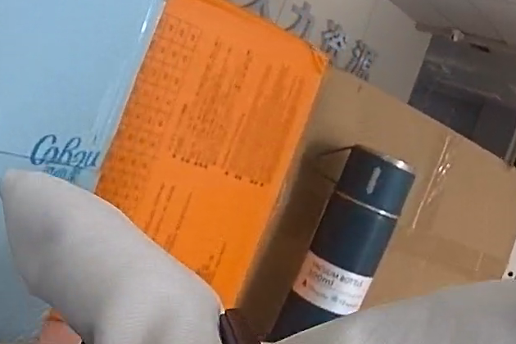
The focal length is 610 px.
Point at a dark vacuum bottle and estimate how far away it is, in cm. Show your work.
Location: (361, 214)
Edge pixels: (312, 240), (376, 268)
Size in pixels = √((376 - 312)² + (268 - 240)²) = 70 px
True size ≈ 6.2 cm
Distance from the camera = focal length · true size / size in pixels = 610 · 6.2 / 70 = 54.0 cm
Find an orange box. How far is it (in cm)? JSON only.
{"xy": [224, 88], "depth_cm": 48.5}
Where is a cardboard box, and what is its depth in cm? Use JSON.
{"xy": [466, 206], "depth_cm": 66.4}
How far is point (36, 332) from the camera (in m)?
0.41
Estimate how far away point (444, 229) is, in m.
0.66
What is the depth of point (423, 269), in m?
0.66
